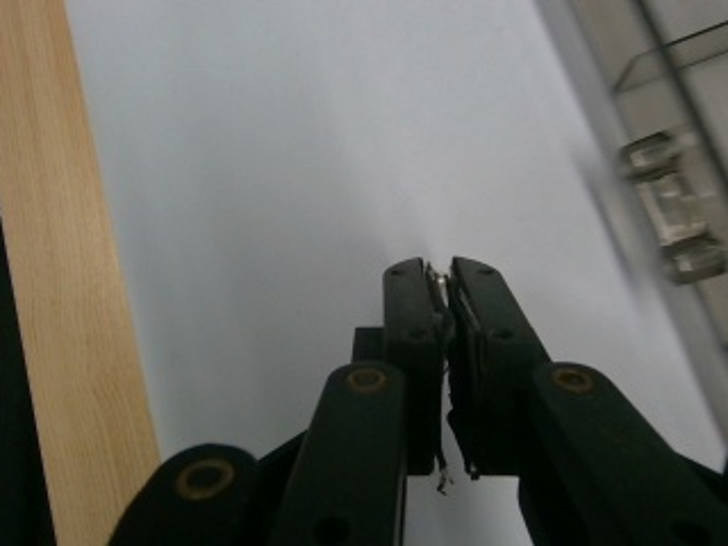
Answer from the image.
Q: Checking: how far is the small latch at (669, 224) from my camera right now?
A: 10.9 cm
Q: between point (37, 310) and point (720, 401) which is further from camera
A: Point (37, 310)
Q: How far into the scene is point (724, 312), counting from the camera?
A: 11.5 cm
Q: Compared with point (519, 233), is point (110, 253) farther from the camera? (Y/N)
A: Y
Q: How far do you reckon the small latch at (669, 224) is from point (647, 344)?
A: 3.1 cm
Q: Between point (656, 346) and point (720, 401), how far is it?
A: 1.9 cm
